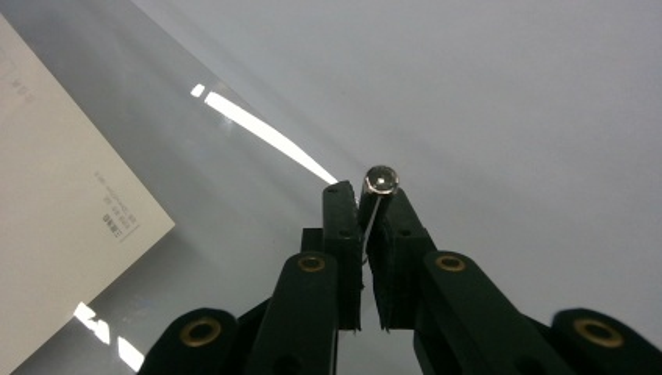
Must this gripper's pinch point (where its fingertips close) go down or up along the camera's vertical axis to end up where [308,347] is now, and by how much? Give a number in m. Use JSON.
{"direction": "down", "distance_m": 0.017}

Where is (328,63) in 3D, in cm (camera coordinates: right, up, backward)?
(-0.1, 6.9, -19.0)

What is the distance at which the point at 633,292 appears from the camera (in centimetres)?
14.2

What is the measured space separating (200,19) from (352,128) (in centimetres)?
11.8

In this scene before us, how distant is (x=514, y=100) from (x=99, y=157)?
215 mm

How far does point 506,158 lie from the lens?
0.167 m

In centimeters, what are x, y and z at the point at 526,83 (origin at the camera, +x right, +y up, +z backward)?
(10.8, 5.7, -18.5)

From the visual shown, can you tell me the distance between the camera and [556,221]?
0.154 m

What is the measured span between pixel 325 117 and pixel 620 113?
156mm

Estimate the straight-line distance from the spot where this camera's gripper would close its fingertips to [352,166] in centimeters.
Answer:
5.5

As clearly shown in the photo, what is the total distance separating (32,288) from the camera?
141 millimetres

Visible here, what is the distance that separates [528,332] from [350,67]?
164 mm

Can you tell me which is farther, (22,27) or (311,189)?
(22,27)

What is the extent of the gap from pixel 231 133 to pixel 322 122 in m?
0.046

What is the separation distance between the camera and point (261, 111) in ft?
0.580

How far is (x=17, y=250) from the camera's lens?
14.7 centimetres

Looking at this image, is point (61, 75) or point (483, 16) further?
point (483, 16)

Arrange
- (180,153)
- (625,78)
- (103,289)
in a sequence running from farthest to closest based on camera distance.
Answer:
(625,78), (180,153), (103,289)

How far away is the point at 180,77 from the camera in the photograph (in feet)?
0.608

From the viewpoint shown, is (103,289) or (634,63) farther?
(634,63)

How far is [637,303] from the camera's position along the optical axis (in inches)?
5.52

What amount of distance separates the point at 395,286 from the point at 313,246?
23 mm

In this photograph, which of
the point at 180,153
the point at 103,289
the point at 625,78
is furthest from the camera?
the point at 625,78

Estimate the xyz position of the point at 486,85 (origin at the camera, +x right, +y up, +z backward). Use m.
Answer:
(0.085, 0.056, -0.185)

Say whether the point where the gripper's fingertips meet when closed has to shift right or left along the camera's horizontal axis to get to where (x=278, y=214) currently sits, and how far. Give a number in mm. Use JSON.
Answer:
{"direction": "left", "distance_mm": 32}

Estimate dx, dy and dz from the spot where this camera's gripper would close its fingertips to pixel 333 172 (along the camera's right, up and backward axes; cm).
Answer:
(-0.7, 1.3, -5.1)

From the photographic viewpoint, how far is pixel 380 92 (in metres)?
0.182
